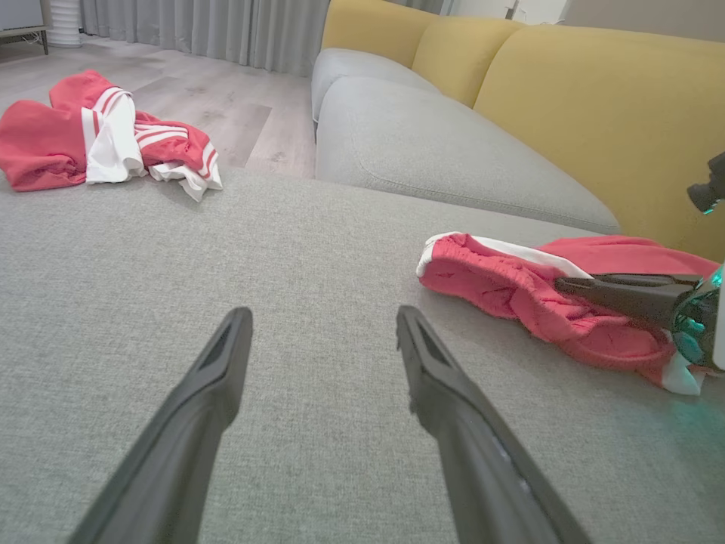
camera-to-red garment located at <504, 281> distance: 0.255 m
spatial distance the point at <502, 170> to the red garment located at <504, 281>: 0.551 m
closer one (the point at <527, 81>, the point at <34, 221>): the point at <34, 221>
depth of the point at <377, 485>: 0.167 m
